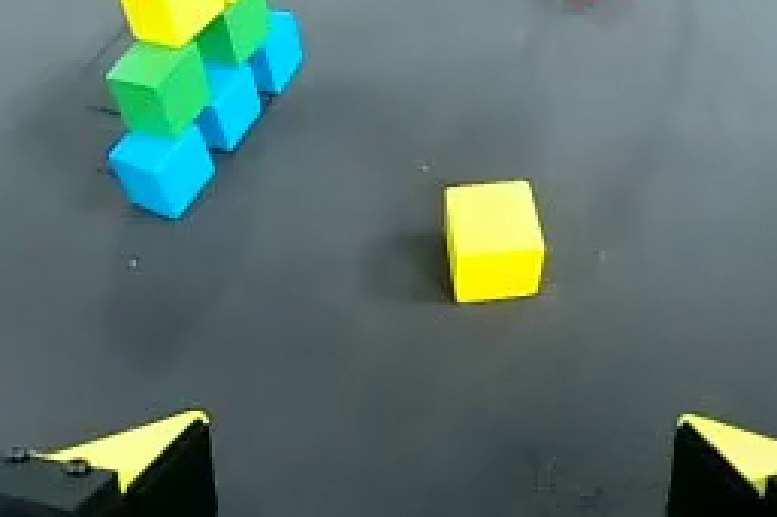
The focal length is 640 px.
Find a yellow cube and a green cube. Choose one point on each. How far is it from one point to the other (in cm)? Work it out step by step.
Yellow cube: at (494, 237), depth ≈ 21.1 cm
Green cube: at (158, 86), depth ≈ 22.7 cm
Gap in the image plane ≈ 13.9 cm
Depth gap = 22.7 - 21.1 = 1.6 cm
Distance = sqrt(gap in the image plane^2 + depth gap^2) = sqrt(13.9^2 + 1.6^2) = 14.0 cm
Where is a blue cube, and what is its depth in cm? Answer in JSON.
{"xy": [158, 170], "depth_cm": 23.8}
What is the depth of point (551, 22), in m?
0.343
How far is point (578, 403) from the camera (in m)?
0.201
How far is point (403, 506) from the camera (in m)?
0.180
